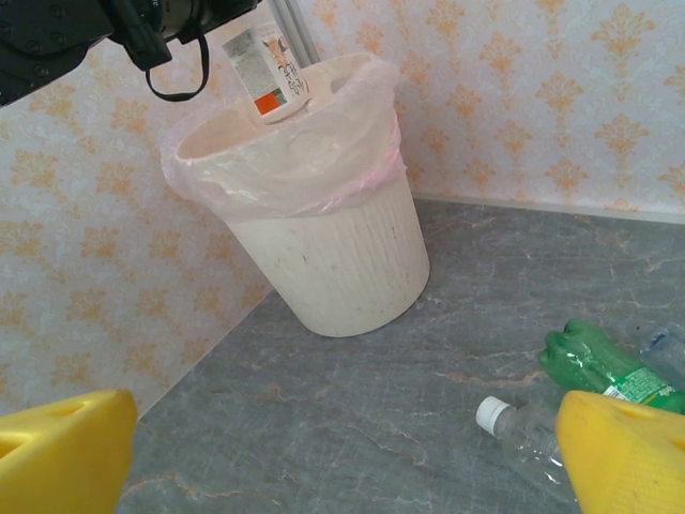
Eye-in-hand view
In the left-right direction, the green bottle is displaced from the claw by 21 cm to the right.
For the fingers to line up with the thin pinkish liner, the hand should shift 6 cm to the left.
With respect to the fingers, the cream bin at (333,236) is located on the left.
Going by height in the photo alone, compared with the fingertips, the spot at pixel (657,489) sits lower.
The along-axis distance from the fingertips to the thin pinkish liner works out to 33 cm.
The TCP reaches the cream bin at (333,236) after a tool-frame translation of 2 cm to the left, 11 cm down and 36 cm forward.
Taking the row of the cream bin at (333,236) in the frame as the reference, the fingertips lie below it.
